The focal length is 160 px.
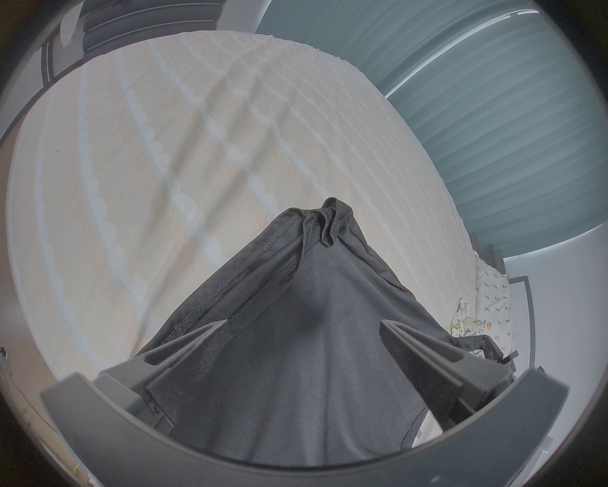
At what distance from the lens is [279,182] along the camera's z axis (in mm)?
186

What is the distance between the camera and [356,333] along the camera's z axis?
0.182m

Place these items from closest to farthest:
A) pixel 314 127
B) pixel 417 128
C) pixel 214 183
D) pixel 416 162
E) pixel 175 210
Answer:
pixel 175 210 → pixel 214 183 → pixel 314 127 → pixel 416 162 → pixel 417 128

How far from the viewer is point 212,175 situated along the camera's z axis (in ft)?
0.478

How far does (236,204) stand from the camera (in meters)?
0.153

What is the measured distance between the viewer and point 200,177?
139 mm

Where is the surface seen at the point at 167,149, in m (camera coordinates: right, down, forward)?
(-0.140, -0.097, 0.125)

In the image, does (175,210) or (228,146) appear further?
(228,146)

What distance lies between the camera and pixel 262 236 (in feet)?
0.521

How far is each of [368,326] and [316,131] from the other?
312 mm

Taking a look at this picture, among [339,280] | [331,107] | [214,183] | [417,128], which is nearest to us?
[214,183]

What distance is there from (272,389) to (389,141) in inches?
25.01

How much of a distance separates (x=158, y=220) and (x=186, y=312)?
0.081 metres

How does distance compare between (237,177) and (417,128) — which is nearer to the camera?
(237,177)

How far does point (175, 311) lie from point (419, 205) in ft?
1.831

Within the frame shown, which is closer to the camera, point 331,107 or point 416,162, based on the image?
point 331,107

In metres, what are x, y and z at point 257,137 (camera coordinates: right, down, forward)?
(-0.058, -0.137, 0.185)

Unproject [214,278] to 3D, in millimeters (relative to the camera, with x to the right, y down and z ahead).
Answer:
(-75, 29, 128)

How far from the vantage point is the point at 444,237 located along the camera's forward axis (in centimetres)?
48.0

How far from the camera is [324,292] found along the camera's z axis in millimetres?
178

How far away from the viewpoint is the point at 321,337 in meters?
0.163

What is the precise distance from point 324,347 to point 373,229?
0.189m

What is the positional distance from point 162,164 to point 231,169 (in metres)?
0.071
